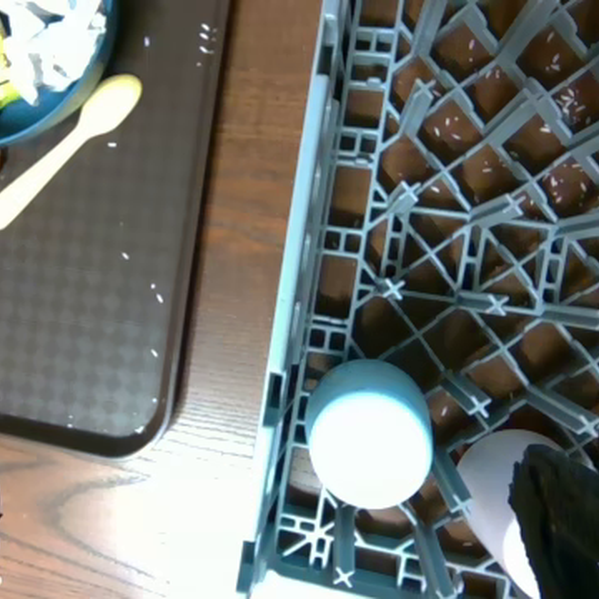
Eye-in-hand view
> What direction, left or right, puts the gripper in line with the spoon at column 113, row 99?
left
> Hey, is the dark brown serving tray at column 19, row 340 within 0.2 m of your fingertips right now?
no
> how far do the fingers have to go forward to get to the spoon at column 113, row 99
347 mm
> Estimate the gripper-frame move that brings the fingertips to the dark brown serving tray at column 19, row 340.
179 mm to the left, 136 mm down, 298 mm forward
